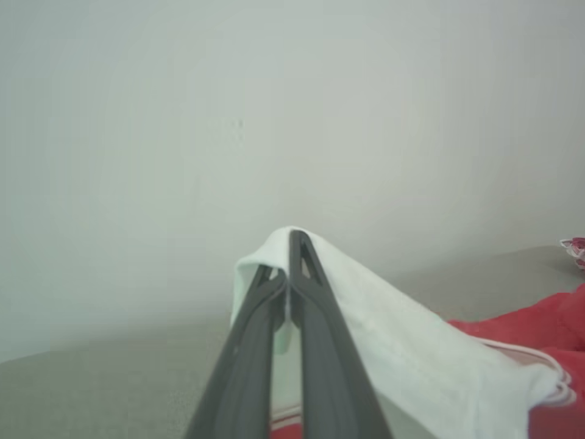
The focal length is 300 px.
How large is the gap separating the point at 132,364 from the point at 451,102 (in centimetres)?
66.8

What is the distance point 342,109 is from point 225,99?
0.648ft

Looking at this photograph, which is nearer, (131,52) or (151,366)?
(151,366)

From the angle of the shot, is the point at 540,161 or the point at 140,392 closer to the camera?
the point at 140,392

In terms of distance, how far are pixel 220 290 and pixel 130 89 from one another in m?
0.360

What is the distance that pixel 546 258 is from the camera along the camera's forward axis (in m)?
0.564

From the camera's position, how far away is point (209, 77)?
443 mm

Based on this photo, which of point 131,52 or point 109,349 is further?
point 131,52

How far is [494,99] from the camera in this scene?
60.7 centimetres

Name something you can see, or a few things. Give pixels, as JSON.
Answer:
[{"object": "white sleeve", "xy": [382, 329]}]

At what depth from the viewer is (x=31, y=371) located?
0.967ft

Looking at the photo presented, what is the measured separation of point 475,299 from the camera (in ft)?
1.383

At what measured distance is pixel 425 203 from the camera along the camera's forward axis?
636 millimetres

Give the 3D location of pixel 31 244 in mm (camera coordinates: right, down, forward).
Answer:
(-401, 38, 434)

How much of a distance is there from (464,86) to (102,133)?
2.087ft

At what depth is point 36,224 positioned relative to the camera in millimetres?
429

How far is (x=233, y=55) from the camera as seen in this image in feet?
1.458

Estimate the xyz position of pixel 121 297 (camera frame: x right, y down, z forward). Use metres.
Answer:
(-0.298, 0.136, 0.500)
